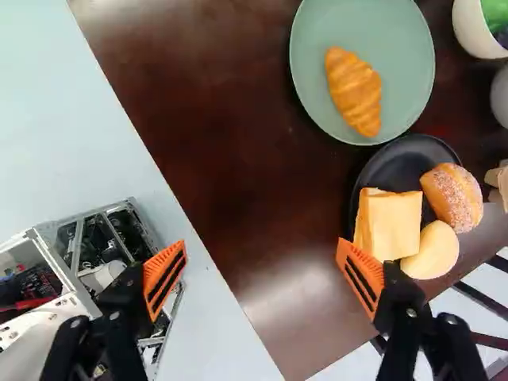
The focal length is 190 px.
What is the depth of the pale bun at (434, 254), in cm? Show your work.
Actual size: about 6.2 cm
Edge pixels: (420, 244), (451, 266)
Size in pixels = sqrt((451 - 420)^2 + (266 - 244)^2) = 38 px
Depth = focal length * actual size / size in pixels = 190 * 6.2 / 38 = 31.0 cm
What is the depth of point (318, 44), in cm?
27.8
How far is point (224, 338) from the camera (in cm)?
116.7
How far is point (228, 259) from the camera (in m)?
0.313
